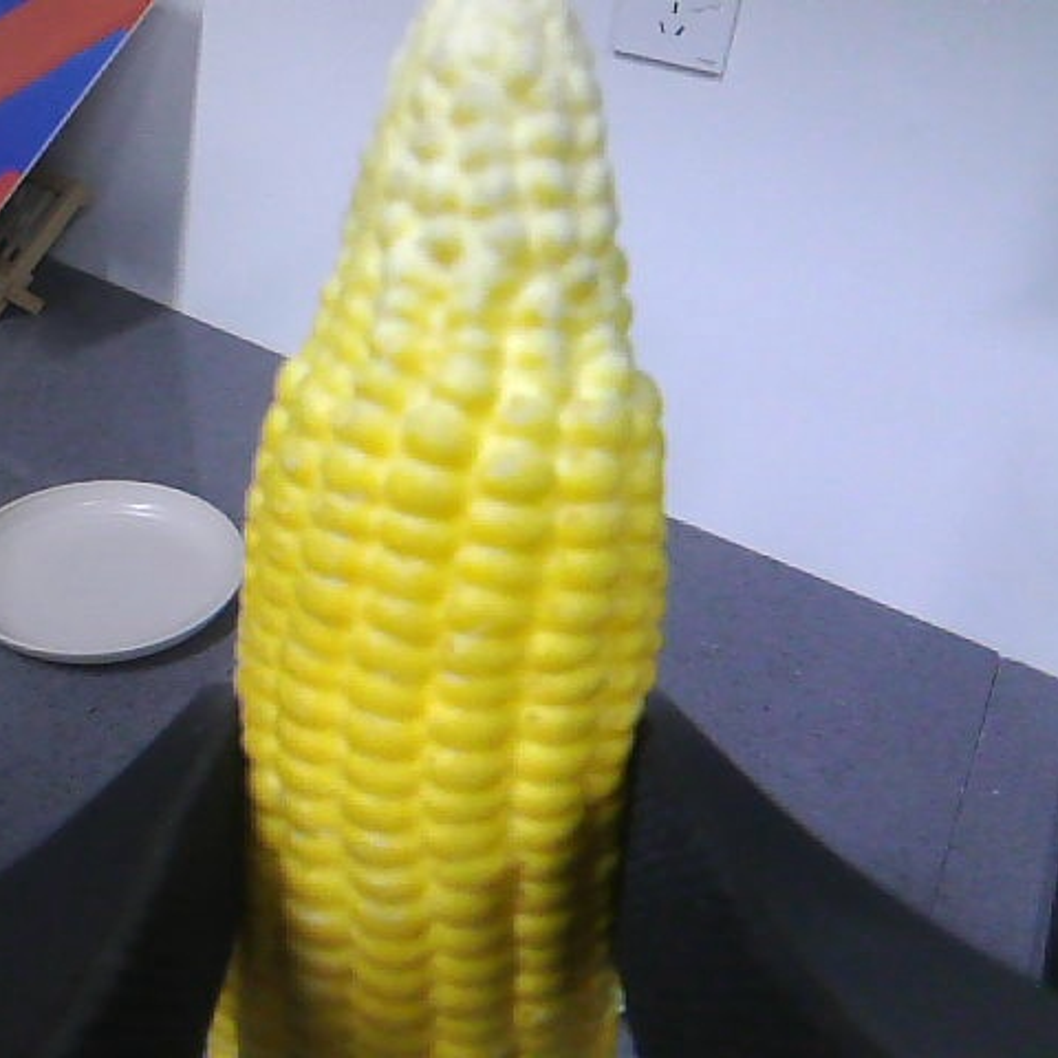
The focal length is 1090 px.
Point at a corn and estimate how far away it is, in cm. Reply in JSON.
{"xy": [452, 596], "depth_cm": 9.1}
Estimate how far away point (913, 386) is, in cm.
82.1
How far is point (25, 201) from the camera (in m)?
1.159
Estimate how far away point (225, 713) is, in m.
0.108
